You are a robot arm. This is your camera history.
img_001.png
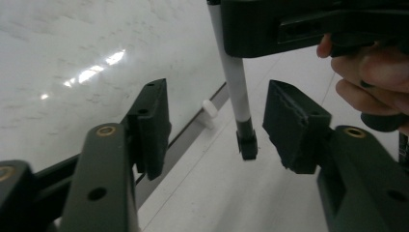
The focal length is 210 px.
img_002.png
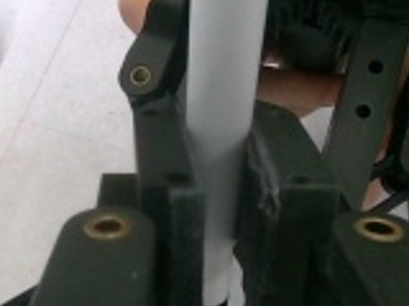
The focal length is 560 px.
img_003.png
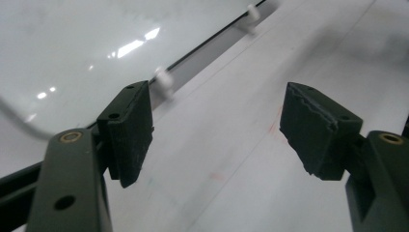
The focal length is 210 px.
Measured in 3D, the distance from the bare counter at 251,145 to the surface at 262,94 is 7.0 cm.
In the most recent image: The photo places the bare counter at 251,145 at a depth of 20.9 cm.
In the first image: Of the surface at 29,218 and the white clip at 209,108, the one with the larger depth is the white clip at 209,108.
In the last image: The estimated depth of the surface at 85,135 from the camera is 7.6 cm.
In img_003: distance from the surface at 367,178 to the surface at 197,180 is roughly 13.7 cm
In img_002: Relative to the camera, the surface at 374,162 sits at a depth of 13.2 cm.
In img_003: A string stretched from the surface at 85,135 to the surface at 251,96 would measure 19.7 cm.
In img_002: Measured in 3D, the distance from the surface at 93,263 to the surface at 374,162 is 8.5 cm.
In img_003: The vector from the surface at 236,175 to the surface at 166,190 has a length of 6.3 cm.
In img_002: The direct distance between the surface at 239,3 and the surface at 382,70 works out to 5.5 cm.
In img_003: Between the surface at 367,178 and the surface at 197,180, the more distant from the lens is the surface at 197,180.
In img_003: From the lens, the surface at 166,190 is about 17.9 cm away.
